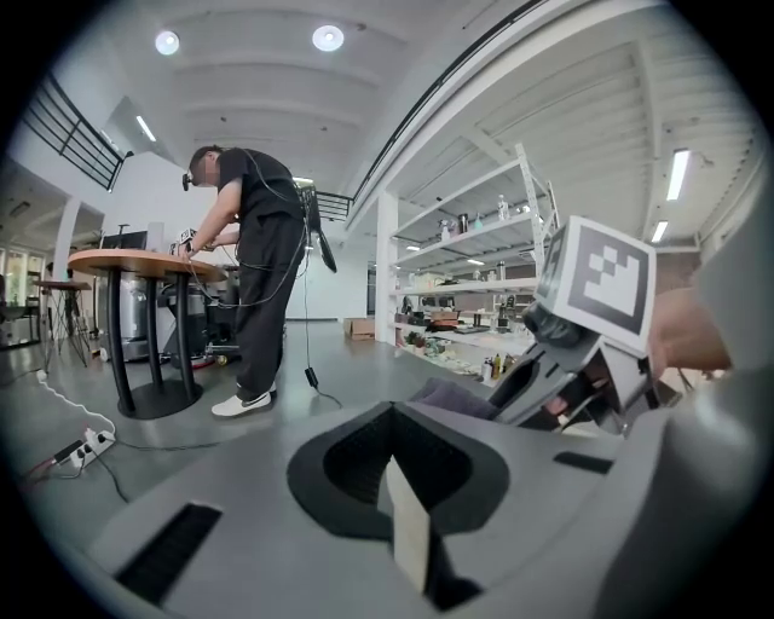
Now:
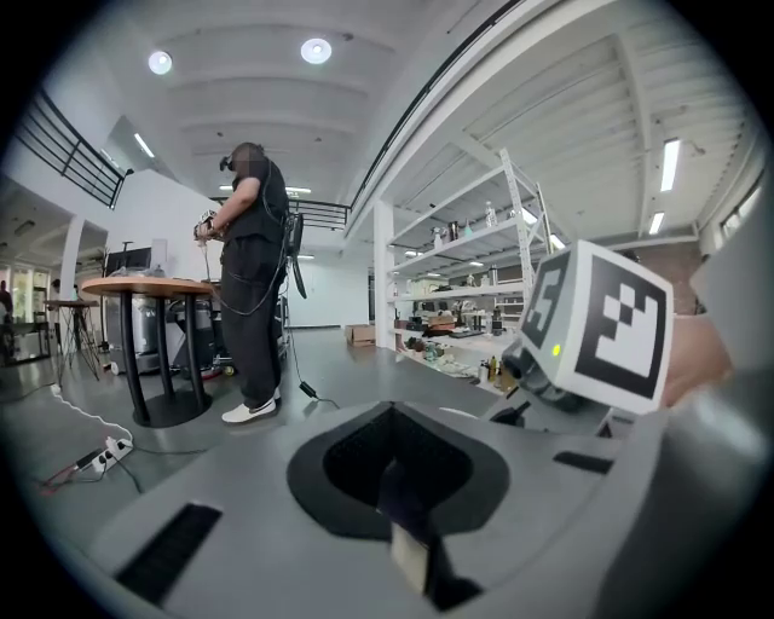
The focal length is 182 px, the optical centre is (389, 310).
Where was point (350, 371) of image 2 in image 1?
[349, 365]
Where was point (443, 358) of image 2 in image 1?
[444, 355]
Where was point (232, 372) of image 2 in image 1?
[226, 362]
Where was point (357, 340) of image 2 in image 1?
[356, 333]
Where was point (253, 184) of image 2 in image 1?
moved
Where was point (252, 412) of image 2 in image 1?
[245, 405]
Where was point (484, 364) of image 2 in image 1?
[488, 362]
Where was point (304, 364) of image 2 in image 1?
[299, 356]
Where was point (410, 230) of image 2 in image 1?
[415, 222]
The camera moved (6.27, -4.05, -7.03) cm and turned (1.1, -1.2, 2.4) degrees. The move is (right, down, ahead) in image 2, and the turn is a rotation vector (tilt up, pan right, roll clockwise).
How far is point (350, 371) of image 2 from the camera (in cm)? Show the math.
In image 1: (349, 365)
Lens distortion: small
Without the rotation = (349, 365) rotated by (-1.1, 1.2, -2.4) degrees = (355, 370)
Shift in x = 355 - 350 = 5 px, too small to triangulate
Estimated depth ≈ 168.7 cm
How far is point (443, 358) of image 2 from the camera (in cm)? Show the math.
In image 1: (444, 355)
Lens distortion: small
Without the rotation = (444, 355) rotated by (-1.1, 1.2, -2.4) degrees = (450, 357)
Shift in x = 450 - 443 = 7 px, too small to triangulate
Estimated depth ≈ 221.4 cm
